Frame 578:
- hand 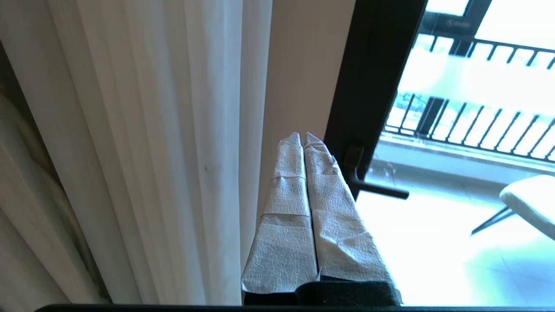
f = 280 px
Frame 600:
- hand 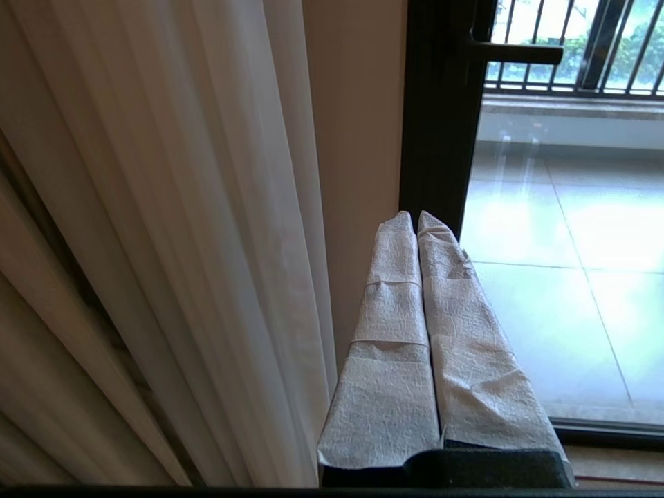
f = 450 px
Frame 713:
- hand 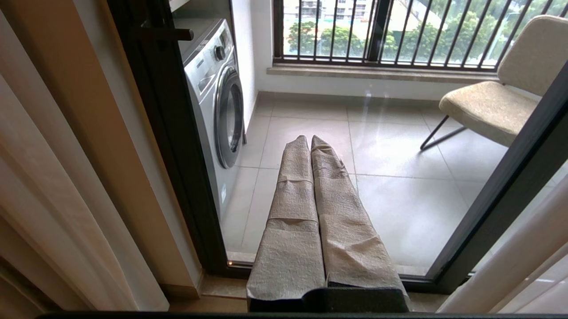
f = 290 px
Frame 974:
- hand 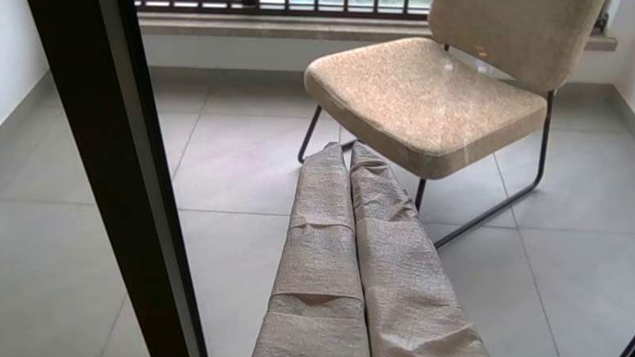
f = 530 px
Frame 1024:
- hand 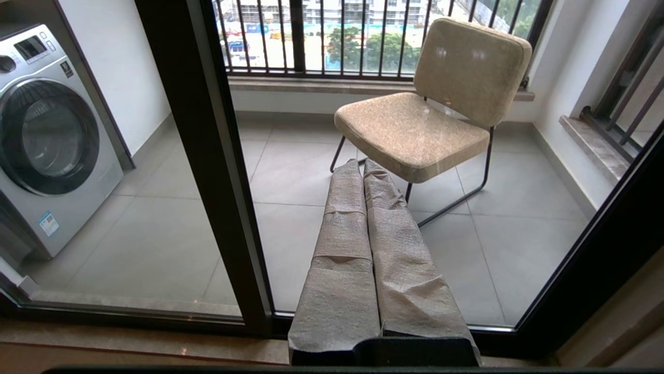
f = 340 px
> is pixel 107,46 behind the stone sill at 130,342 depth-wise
Yes.
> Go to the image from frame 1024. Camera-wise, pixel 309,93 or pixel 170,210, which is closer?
pixel 170,210
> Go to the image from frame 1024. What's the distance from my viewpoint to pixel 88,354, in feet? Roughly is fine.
4
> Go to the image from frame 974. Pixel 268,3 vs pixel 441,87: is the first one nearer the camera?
No.
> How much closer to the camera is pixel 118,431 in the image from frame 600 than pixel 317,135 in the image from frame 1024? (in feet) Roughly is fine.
4
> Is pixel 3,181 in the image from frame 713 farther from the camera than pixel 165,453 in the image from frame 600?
No.
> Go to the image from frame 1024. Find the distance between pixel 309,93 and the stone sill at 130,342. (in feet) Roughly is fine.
5
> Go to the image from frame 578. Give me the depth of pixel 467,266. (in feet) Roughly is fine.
5
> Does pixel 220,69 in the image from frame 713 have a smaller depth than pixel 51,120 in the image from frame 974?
Yes.
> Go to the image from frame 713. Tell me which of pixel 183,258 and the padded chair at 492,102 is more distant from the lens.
padded chair at 492,102
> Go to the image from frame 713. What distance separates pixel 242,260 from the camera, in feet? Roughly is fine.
4
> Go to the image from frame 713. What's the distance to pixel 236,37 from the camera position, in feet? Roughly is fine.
5
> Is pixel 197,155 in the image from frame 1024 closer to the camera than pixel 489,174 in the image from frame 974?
Yes.
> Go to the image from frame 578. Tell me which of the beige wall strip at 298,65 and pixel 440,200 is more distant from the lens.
pixel 440,200
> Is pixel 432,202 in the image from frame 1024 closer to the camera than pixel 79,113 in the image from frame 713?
No.
